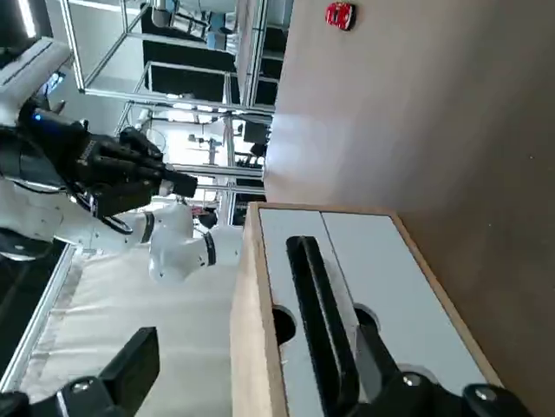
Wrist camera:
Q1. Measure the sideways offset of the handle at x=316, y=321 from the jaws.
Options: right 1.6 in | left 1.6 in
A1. right 1.6 in

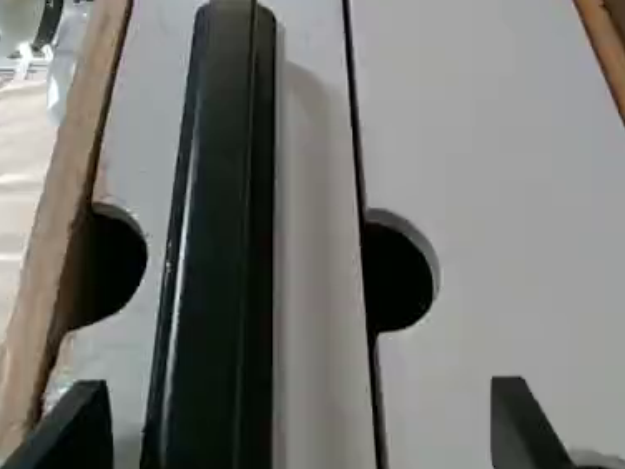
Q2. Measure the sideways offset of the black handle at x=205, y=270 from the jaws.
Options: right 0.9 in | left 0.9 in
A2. left 0.9 in

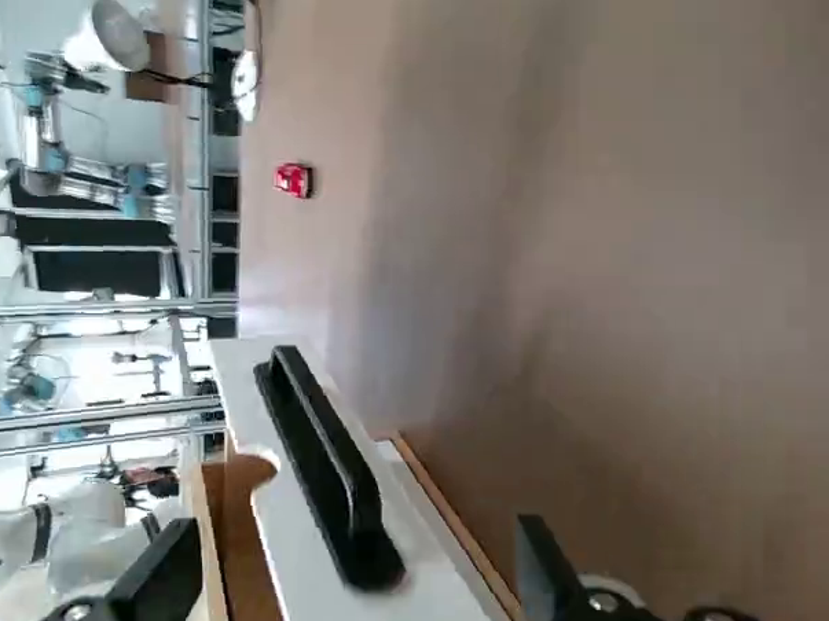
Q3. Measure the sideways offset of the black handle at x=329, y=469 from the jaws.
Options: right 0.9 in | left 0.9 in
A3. left 0.9 in

